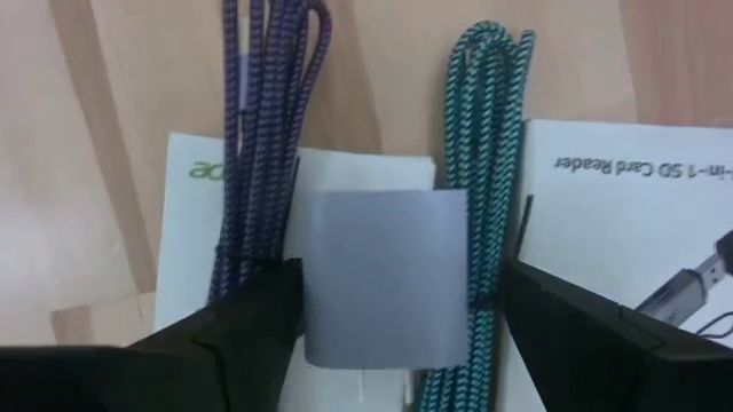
Edge to edge, how wide is the lilac cube? 4.3 cm
Give me the depth of the lilac cube. 9.4 cm
